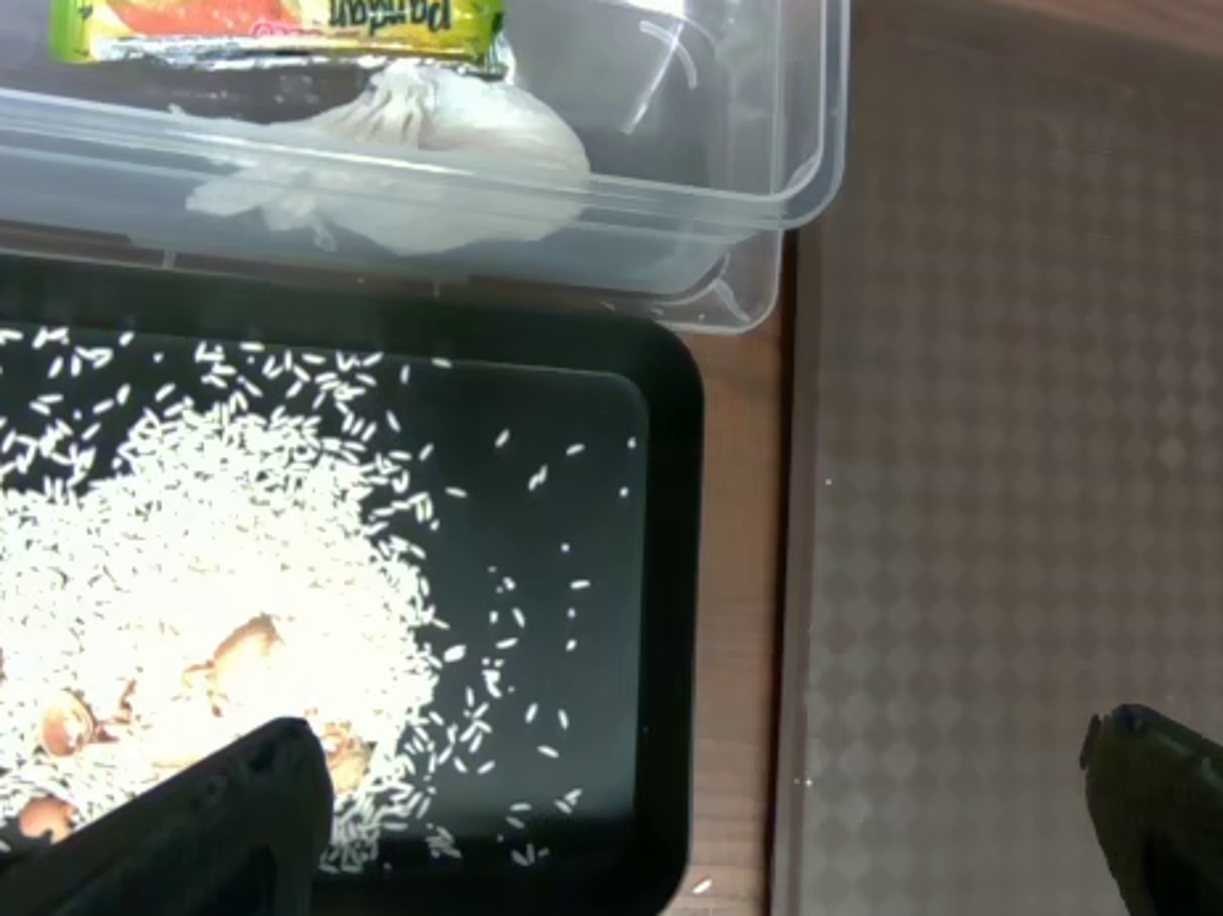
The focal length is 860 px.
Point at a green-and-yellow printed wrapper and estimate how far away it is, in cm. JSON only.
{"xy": [173, 17], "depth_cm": 26.6}
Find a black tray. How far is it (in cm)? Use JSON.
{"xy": [554, 377], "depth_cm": 30.4}
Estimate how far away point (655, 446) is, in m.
0.308
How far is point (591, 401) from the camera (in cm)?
30.6
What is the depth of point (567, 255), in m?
0.274
